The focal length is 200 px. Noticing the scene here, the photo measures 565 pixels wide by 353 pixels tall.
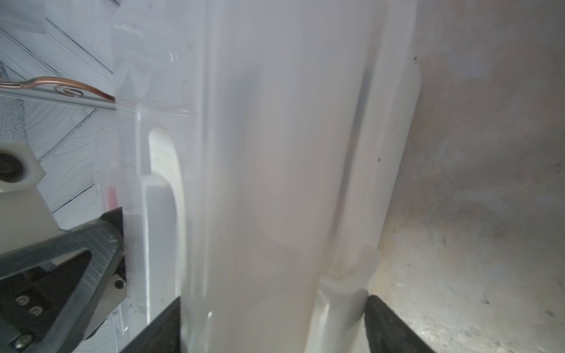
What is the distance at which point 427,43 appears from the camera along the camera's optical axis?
4.39 inches

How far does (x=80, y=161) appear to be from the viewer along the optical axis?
0.576m

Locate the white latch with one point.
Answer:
[342,293]

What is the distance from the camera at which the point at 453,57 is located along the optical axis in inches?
4.11

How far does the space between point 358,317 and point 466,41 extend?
138mm

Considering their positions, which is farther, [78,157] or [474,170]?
[78,157]

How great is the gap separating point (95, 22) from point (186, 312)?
561 mm

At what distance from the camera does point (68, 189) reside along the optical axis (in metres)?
0.573

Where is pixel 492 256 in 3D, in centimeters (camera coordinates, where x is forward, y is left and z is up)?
(10.0, -10.9, -3.5)

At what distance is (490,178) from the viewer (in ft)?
0.323

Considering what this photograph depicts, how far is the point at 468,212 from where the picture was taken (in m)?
0.105

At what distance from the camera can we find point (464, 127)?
104mm

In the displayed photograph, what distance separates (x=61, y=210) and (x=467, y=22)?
0.880m

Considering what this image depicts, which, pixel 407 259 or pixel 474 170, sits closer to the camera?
pixel 474 170

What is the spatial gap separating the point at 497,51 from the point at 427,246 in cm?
9.8

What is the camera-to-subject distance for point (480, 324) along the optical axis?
10.5 cm

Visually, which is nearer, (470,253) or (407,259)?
(470,253)

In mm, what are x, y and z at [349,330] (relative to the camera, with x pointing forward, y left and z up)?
(89, -32, -62)
